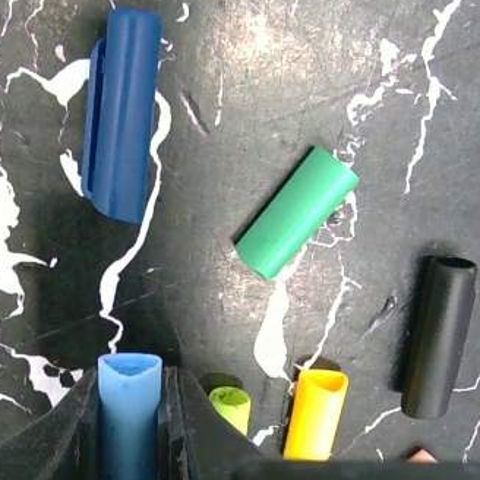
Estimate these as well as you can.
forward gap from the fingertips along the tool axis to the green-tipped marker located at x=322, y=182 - 18 mm
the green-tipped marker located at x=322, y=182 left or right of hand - Right
